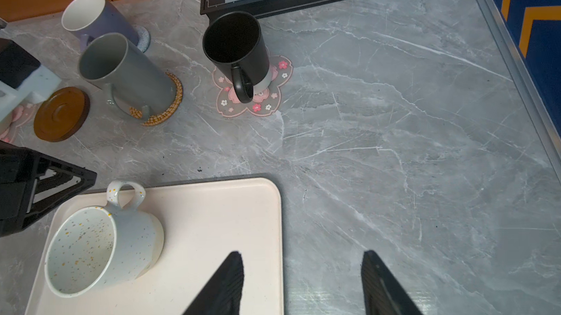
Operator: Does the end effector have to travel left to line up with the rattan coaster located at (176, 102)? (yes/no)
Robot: yes
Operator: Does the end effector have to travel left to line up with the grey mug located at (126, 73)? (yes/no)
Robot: yes
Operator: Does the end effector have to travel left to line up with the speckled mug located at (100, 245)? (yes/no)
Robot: yes
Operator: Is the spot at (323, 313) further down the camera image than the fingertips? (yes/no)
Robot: yes
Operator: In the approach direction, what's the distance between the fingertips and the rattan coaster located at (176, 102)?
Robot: roughly 350 mm
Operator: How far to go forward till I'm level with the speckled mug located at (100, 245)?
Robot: roughly 151 mm
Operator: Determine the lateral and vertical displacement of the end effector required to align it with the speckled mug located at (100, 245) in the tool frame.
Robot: 263 mm left; 178 mm down
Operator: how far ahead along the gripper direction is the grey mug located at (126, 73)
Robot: roughly 280 mm
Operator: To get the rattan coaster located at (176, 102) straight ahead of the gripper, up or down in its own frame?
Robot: down
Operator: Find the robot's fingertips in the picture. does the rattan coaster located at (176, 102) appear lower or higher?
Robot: higher
